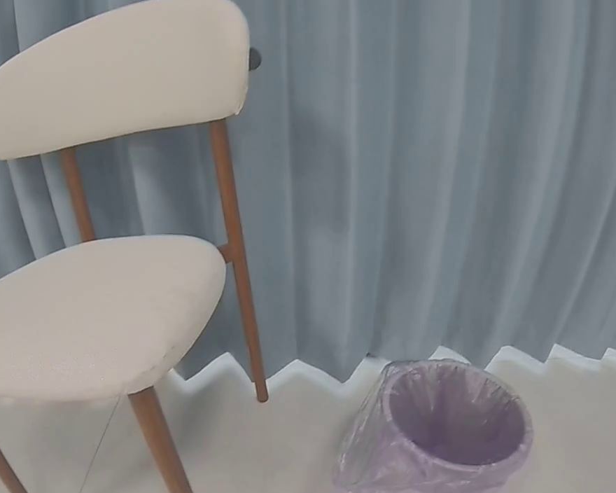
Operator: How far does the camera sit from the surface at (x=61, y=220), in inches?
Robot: 25.6 inches
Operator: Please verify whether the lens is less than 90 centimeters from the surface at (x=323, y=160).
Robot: Yes
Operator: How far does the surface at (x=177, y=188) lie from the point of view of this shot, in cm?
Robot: 71.0 centimeters
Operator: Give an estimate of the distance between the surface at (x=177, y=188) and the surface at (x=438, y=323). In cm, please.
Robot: 67.1 centimeters
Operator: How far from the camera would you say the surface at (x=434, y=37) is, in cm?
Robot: 61.7 centimeters
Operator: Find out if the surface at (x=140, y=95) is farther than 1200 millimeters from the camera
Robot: No
